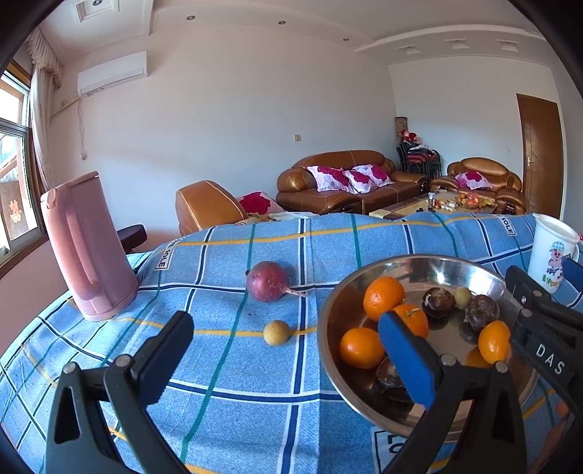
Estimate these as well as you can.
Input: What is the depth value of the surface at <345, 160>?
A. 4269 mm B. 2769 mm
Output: B.
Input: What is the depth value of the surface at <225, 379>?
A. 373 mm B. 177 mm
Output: B.
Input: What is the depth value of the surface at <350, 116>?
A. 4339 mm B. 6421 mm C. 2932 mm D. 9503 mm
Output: C.
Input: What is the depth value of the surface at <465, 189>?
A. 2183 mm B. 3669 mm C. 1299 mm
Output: A.
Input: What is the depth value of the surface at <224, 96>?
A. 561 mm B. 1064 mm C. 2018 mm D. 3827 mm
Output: C.
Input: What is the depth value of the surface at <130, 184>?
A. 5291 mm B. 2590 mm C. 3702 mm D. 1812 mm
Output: D.
